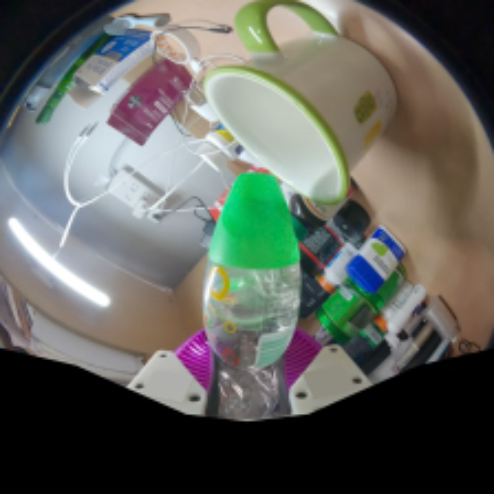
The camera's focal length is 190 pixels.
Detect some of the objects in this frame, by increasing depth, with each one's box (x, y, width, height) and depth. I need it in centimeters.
- black bottle cap: [333, 198, 37, 47]; 25.4 cm
- white tube: [382, 282, 30, 40]; 25.5 cm
- white cable: [108, 137, 24, 39]; 38.3 cm
- white power strip: [110, 168, 55, 50]; 46.0 cm

